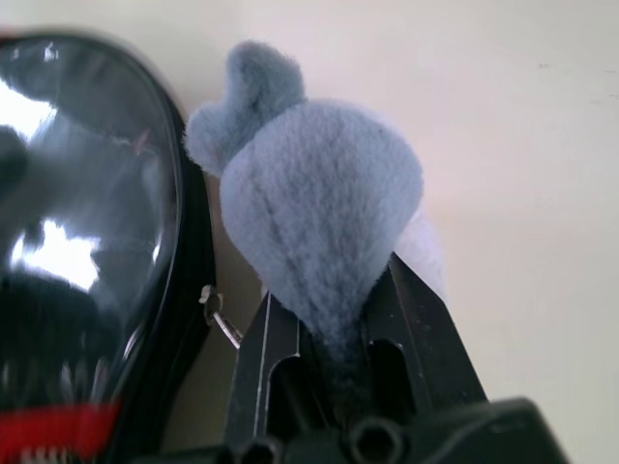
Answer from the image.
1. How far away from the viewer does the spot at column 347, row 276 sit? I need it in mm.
63 mm
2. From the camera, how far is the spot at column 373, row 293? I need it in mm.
68 mm
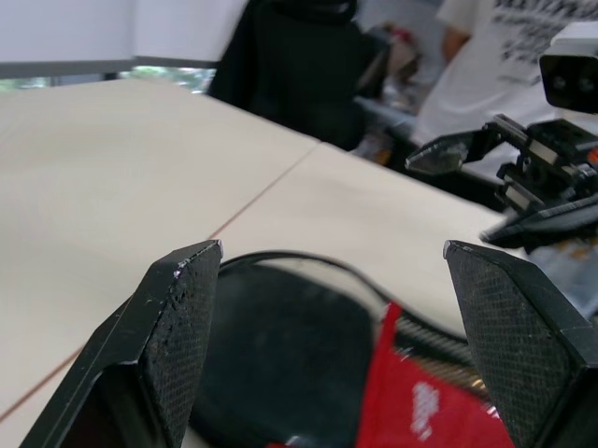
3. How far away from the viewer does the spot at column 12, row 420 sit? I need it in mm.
177 mm
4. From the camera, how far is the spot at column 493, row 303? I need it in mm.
79 mm
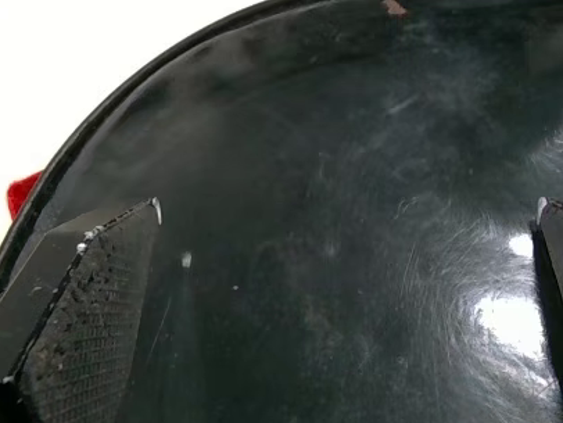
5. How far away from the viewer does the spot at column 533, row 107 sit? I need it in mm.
120 mm
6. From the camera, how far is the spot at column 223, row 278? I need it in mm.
110 mm
